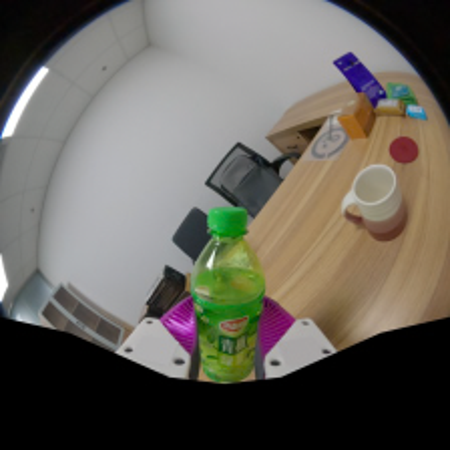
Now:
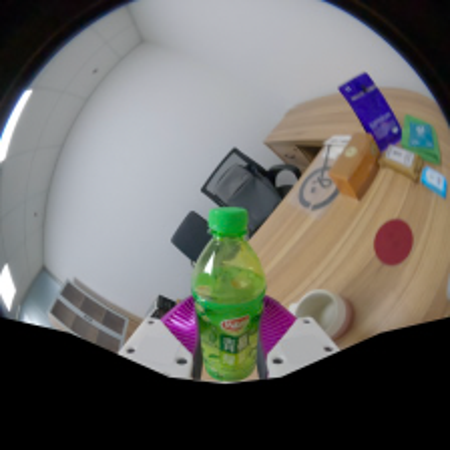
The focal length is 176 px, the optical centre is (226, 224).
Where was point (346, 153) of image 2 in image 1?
[348, 104]
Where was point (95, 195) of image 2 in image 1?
[94, 193]
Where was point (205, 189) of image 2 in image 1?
[210, 183]
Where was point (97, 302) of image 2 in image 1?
[91, 309]
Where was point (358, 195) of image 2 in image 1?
[366, 133]
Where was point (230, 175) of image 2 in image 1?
[235, 165]
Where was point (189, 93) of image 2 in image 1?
[193, 95]
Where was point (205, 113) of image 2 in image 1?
[208, 114]
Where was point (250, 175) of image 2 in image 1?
[255, 165]
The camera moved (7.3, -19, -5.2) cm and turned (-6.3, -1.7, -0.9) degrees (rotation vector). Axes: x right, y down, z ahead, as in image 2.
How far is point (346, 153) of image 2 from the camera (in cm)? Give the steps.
In image 1: (348, 104)
Lens distortion: too large to triangulate
Estimated depth ≈ 30.0 cm
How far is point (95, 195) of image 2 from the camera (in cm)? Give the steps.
In image 1: (94, 193)
Lens distortion: too large to triangulate
Estimated depth ≈ 145.2 cm
